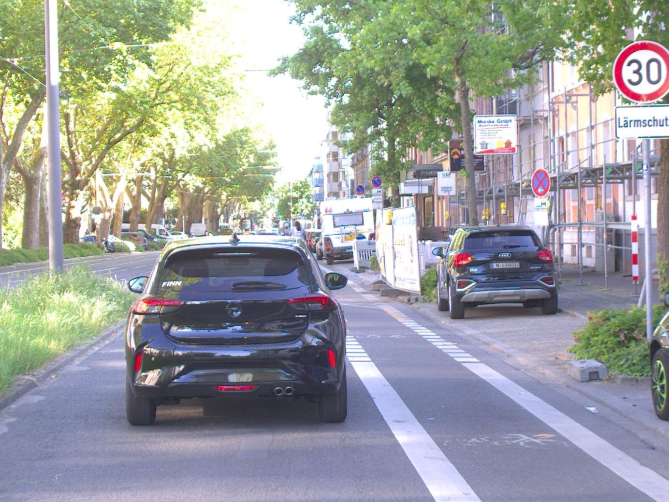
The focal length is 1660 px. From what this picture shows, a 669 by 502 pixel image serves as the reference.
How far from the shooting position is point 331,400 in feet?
39.2

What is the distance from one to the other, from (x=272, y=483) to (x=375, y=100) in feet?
148

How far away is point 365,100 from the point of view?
182ft

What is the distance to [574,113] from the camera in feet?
153

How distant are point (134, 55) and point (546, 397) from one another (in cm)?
5503

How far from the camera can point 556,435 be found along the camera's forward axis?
12.2 metres

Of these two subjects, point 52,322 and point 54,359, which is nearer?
point 54,359

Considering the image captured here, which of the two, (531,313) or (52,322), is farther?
(531,313)

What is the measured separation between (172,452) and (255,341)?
1133mm

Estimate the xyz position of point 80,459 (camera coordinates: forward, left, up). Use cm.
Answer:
(1090, 167, -137)

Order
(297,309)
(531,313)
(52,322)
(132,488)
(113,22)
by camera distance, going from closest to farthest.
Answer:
(132,488) < (297,309) < (52,322) < (531,313) < (113,22)

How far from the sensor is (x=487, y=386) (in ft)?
52.5

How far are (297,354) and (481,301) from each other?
15700 mm

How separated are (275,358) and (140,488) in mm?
2304

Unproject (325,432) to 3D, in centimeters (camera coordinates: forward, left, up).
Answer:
(1231, 7, -134)

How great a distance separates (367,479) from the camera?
392 inches

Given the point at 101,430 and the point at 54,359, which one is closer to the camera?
the point at 101,430

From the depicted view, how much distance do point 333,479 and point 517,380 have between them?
675cm

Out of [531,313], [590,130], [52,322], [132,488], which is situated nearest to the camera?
[132,488]

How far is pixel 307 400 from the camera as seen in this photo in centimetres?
1227

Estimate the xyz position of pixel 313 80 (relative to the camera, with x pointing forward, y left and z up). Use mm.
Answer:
(53809, 685, 5518)

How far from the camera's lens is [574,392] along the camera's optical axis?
52.0ft

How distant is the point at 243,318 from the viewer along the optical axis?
11.9 m
